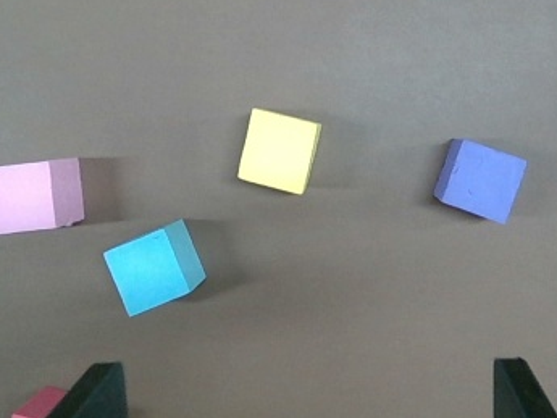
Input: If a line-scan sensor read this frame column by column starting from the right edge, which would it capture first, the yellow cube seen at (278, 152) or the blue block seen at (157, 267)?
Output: the yellow cube
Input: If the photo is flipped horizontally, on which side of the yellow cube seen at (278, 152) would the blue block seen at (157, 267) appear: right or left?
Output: right
